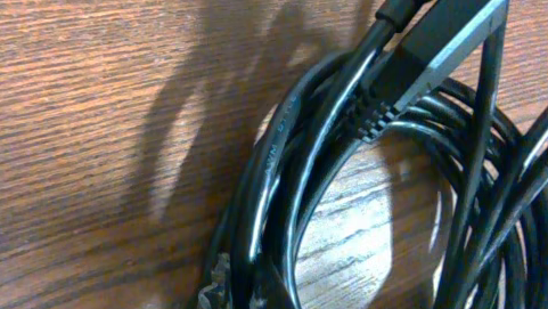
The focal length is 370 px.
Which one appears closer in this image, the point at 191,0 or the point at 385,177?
the point at 191,0

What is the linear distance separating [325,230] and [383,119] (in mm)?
48

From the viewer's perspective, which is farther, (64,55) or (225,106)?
(225,106)

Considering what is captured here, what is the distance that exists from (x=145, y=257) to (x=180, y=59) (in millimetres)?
57

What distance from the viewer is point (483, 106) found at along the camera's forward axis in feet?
0.387

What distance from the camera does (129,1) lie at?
10.0 centimetres

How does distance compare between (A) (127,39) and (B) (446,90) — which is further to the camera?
(B) (446,90)

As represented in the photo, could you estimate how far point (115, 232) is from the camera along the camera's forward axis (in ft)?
0.318

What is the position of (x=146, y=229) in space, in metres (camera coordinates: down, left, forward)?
(0.021, 0.035, 0.101)

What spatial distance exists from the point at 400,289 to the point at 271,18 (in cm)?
10.9

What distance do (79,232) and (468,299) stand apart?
0.414 ft

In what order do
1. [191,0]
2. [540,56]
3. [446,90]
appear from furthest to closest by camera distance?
[540,56]
[446,90]
[191,0]

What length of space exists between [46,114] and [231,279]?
0.062m

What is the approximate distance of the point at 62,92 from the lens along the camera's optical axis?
92 millimetres

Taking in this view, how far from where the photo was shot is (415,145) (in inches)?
5.89

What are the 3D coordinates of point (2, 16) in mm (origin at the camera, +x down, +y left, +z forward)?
(-34, 67, 86)

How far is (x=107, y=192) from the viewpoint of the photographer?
0.315 feet

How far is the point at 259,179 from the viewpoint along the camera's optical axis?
0.298 ft

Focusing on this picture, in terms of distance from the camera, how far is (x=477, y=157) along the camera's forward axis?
4.90 inches

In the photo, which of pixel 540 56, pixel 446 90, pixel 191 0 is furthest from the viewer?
pixel 540 56

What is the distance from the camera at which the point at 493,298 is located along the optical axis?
13.1 centimetres

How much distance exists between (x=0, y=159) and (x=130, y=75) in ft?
0.125

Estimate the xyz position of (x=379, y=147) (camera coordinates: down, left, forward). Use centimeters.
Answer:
(-0.3, -3.9, 14.1)
